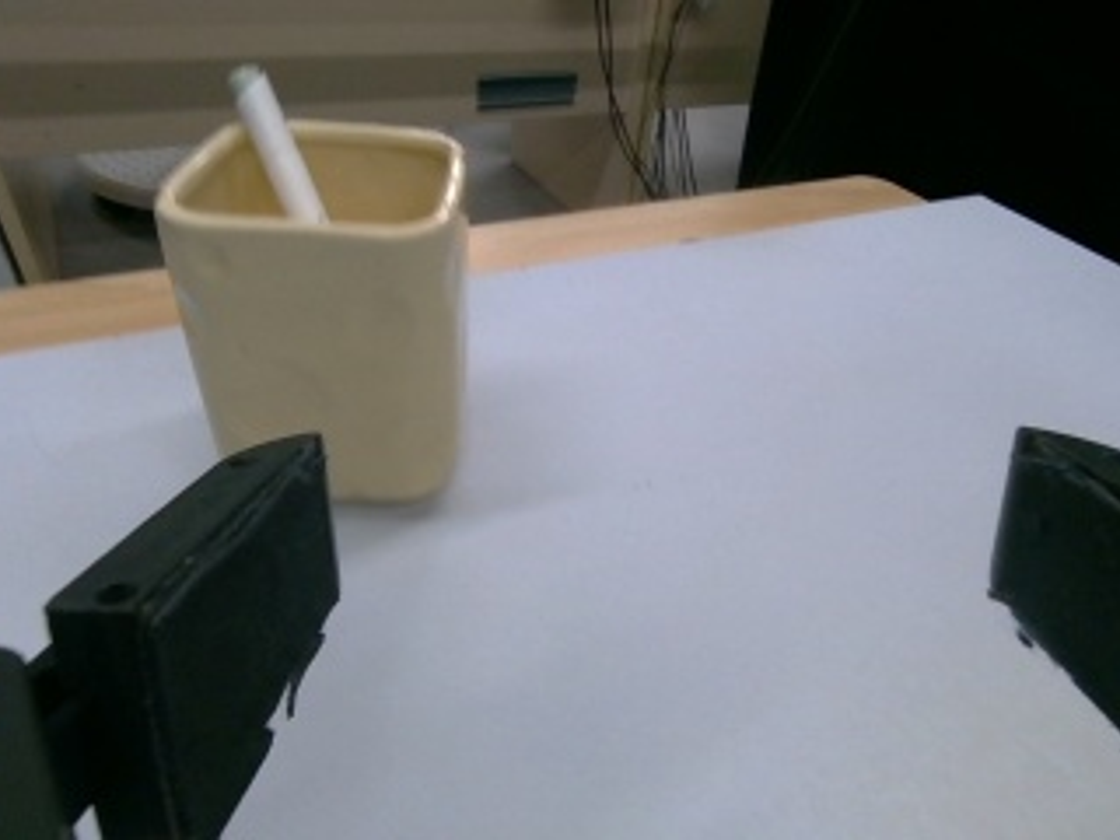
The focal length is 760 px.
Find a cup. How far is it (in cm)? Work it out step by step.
Location: (320, 306)
Endpoints: (180, 311), (463, 311)
Size in the image = 463 − 180 = 283 px
Real size ≈ 8.1 cm
Distance = focal length × real size / size in the image = 760 × 8.1 / 283 = 21.8 cm
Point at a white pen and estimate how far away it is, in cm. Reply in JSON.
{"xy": [257, 106], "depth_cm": 24.5}
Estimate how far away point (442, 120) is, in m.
1.45
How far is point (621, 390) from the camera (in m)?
0.35
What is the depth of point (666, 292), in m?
0.42
